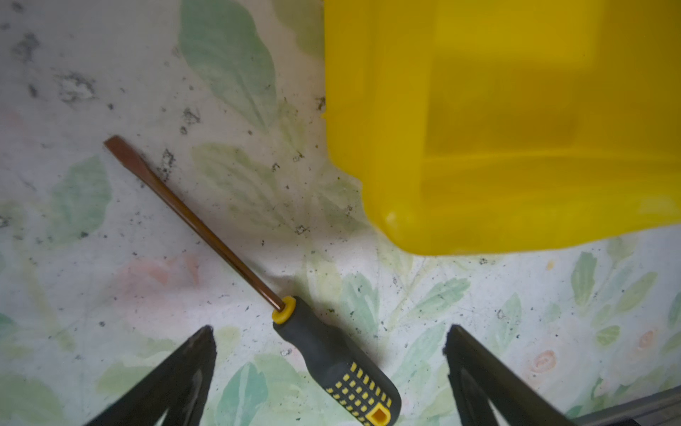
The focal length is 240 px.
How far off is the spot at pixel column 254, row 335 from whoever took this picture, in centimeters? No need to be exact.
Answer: 13 centimeters
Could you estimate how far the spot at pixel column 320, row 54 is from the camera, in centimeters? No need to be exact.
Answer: 11 centimeters
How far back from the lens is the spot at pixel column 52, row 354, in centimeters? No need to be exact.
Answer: 11 centimeters
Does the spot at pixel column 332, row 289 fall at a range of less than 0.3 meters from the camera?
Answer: yes
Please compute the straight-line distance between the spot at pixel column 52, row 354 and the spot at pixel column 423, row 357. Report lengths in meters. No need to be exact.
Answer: 0.20 meters
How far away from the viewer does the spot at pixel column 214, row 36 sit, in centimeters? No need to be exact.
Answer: 9 centimeters
